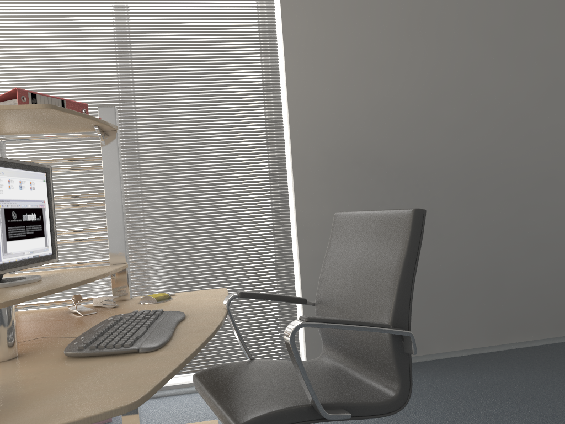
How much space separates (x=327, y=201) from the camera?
10.3 ft

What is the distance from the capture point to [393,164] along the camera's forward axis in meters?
3.23

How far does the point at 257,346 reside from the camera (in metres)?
3.13

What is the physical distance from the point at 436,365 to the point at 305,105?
1.86 metres

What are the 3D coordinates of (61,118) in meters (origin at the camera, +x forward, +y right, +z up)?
(1.77, -0.80, 0.34)

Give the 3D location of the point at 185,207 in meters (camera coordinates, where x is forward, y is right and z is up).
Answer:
(3.06, -0.60, 0.03)

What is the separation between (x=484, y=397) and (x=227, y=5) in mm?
2748

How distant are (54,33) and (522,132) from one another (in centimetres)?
310

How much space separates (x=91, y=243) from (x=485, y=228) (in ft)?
8.43

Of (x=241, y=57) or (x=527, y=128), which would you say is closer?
(x=241, y=57)

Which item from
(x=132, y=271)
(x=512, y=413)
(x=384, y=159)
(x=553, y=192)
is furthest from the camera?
(x=553, y=192)

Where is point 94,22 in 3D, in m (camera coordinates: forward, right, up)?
(2.96, -1.14, 1.14)

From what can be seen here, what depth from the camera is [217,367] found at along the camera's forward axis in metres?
1.68

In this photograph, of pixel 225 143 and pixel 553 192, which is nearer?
pixel 225 143

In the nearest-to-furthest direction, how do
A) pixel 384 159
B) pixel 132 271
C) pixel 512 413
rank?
1. pixel 512 413
2. pixel 132 271
3. pixel 384 159

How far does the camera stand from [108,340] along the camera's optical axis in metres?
1.31

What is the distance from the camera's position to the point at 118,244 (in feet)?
6.87

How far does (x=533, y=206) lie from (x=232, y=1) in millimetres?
2460

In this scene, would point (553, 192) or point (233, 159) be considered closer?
point (233, 159)

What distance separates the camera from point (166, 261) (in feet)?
9.95

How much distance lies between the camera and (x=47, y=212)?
6.00ft

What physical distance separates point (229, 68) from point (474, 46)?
168 centimetres

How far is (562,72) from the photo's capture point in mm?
3455
